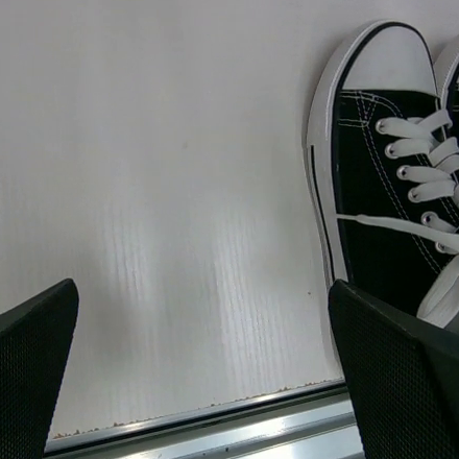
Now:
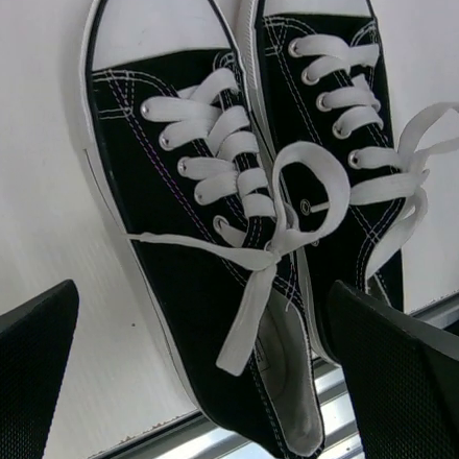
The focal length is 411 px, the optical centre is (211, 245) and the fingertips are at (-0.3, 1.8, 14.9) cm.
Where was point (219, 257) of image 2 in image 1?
[421, 244]
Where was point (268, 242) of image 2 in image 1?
out of view
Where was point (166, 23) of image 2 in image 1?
[407, 69]
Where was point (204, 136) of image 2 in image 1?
[427, 152]
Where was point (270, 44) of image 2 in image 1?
out of view
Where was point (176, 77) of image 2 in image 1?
[408, 108]
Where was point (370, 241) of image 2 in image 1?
out of view
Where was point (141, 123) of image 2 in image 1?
[373, 134]
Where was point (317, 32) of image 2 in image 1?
out of view
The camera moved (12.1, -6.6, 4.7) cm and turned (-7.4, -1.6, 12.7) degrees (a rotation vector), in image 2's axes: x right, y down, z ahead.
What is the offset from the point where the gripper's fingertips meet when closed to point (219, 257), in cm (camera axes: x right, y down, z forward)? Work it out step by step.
In image 1: (421, 244)
Lens distortion: small
Without the rotation = (421, 244) rotated by (7.4, 1.6, -12.7) degrees = (428, 141)
Shift in x = 428 - 219 = 209 px
Pixels from centre = 428 - 211 = 217 px
Depth = (focal length * move right - pixels from centre * move ahead) / shift = (411 * 12.1 - 217 * 4.7) / 209 = (4973.1 - 1019.9) / 209 = 3953.2 / 209 = 18.9 cm
Right of the camera = (x - centre x) * depth / focal length = (219 - 211) * 18.9 / 411 = 0.4 cm
Down from the camera = (y - centre y) * depth / focal length = (257 - 245) * 18.9 / 411 = 0.6 cm
Offset = (right, down, depth) - fingertips = (0.4, 0.6, 18.9) - (-0.3, 1.8, 14.9) = (0.7, -1.2, 4.0) cm
If I closed now, would that point be between the fingertips? no
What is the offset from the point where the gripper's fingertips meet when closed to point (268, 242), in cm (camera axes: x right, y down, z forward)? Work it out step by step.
In image 1: out of view, so can't triangulate
Estimated depth ~ 17.3 cm
Right of the camera = (x - centre x) * depth / focal length = (268 - 211) * 17.3 / 411 = 2.4 cm
Down from the camera = (y - centre y) * depth / focal length = (242 - 245) * 17.3 / 411 = -0.1 cm
Offset = (right, down, depth) - fingertips = (2.4, -0.1, 17.3) - (-0.3, 1.8, 14.9) = (2.7, -1.9, 2.4) cm
If I closed now, would that point be between the fingertips? no
